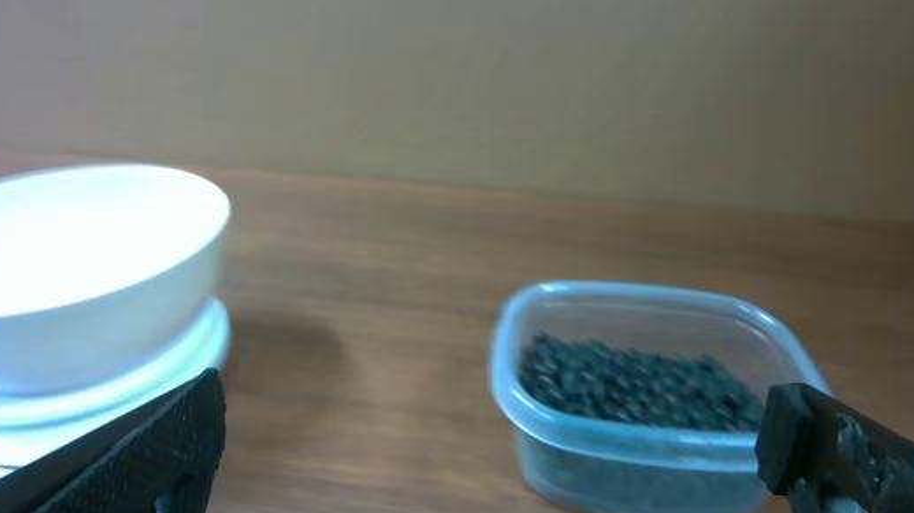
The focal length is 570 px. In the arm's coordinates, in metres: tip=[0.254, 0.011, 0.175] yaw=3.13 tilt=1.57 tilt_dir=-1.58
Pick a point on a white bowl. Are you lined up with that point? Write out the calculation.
White bowl: pixel (83, 245)
Spot straight below the gripper: below the image
Error right in the image ≈ -0.268 m
Error up in the image ≈ 0.248 m
Image right, in the arm's axes = (cos(yaw), sin(yaw)) = (cos(3.13), sin(3.13)) = (-1.000, 0.012)
Image up, in the arm's axes = (-sin(yaw), cos(yaw)) = (-0.012, -1.000)
Move = error right × image right + error up × image up = -0.268 × (-1.000, 0.012) + 0.248 × (-0.012, -1.000) = (0.265, -0.251) m
Goal = tip + move = (0.254, 0.011) + (0.265, -0.251) = (0.519, -0.240) m
Length of the move = √(0.265² + (-0.251)²) = 0.365 m
Lined up (within 0.02 m)? 0.365 ≥ 0.02, so no
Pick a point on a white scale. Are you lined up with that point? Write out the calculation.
White scale: pixel (6, 429)
Spot straight below the gripper: below the image
Error right in the image ≈ -0.234 m
Error up in the image ≈ 0.129 m
Image right, in the arm's axes = (cos(yaw), sin(yaw)) = (cos(3.13), sin(3.13)) = (-1.000, 0.012)
Image up, in the arm's axes = (-sin(yaw), cos(yaw)) = (-0.012, -1.000)
Move = error right × image right + error up × image up = -0.234 × (-1.000, 0.012) + 0.129 × (-0.012, -1.000) = (0.232, -0.132) m
Goal = tip + move = (0.254, 0.011) + (0.232, -0.132) = (0.486, -0.121) m
Length of the move = √(0.232² + (-0.132)²) = 0.267 m
Lined up (within 0.02 m)? 0.267 ≥ 0.02, so no
